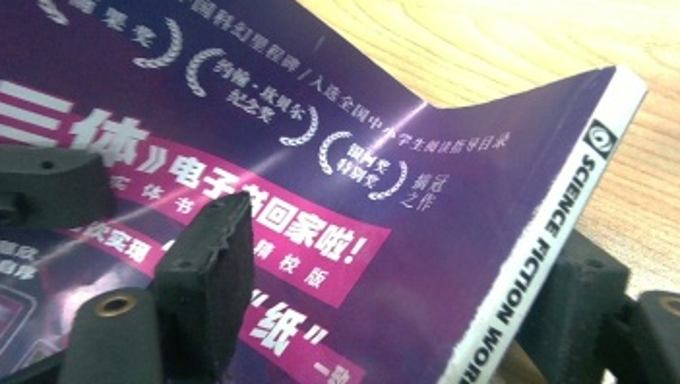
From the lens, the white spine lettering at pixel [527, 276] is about 6.0cm away.
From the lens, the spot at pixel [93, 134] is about 11.2cm away.
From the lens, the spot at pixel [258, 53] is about 12.1cm away.
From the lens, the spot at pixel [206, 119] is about 12.3cm away.
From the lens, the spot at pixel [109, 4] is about 10.2cm away.
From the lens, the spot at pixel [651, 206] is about 10.8cm away.
